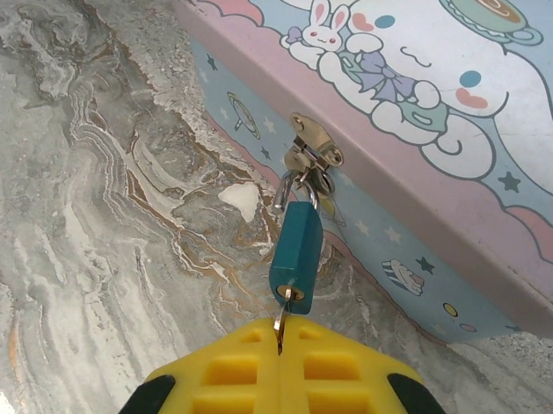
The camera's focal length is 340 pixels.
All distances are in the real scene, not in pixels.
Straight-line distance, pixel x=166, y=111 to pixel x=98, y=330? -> ~11.7 centimeters.
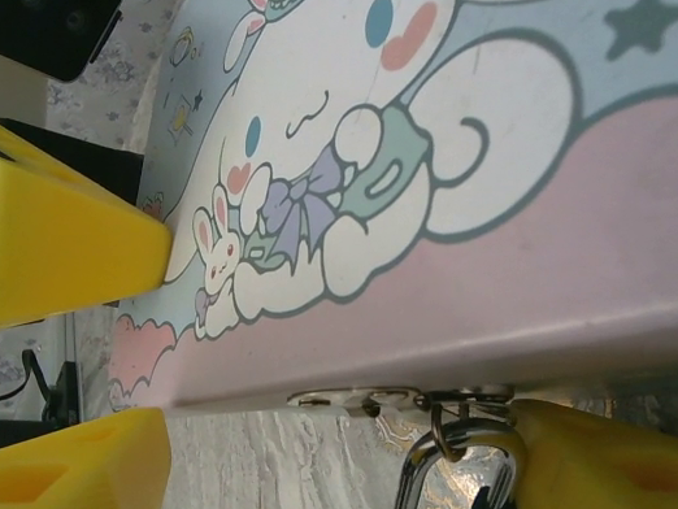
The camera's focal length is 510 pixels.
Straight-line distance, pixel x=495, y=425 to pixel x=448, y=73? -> ~5.2 centimeters.
